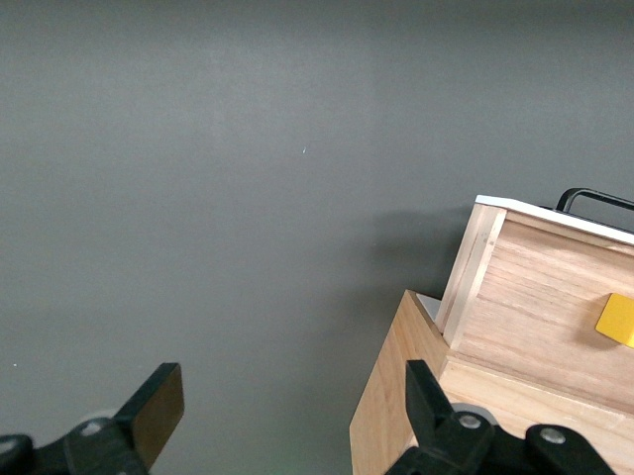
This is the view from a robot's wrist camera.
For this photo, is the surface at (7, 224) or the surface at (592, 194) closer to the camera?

The surface at (592, 194).

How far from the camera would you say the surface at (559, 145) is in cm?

About 52.7 centimeters.

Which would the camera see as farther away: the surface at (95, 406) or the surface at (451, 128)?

The surface at (95, 406).

